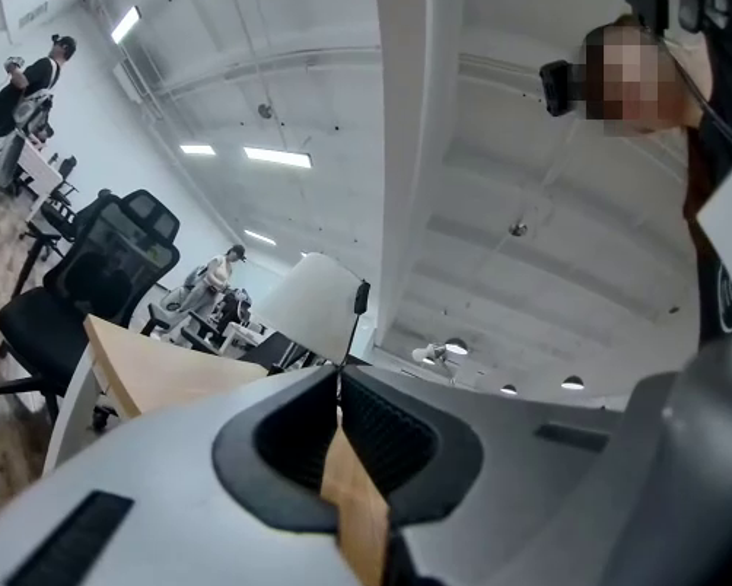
Operator: More than 20 cm between the camera and the lamp located at [308, 312]?
Robot: yes
Operator: is the surface at [308, 359] closer than 55 cm to the camera
Robot: no
Operator: Depth reading at the surface at [330, 344] (cm)? Round it. Answer in a sentence.
Robot: In this image, the depth of the surface at [330, 344] is roughly 37 cm.
Operator: Which is the far one, the surface at [515, 257] or the surface at [242, 169]? Answer in a sentence.
Robot: As for the surface at [515, 257] and the surface at [242, 169], the farther away is the surface at [242, 169].
